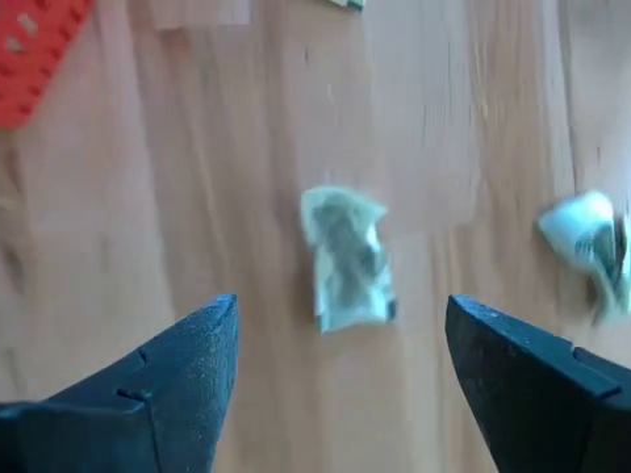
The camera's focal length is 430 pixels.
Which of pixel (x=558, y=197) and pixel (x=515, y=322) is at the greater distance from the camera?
Pixel (x=558, y=197).
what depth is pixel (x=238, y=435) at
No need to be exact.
17cm.
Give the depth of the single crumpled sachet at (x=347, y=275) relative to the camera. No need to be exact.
17cm.
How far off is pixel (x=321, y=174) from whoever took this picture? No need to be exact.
17cm.
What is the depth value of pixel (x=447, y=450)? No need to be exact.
18cm.
